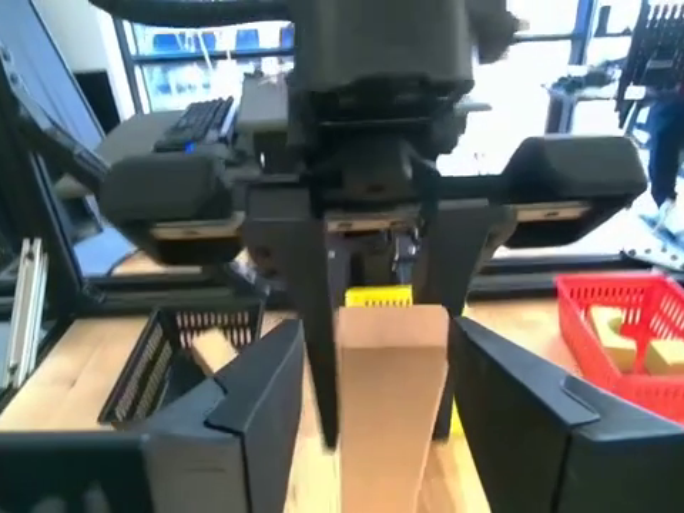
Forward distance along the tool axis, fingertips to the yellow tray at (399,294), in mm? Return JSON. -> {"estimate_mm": 352}
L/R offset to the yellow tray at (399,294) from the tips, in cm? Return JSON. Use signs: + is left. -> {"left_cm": -5.5}
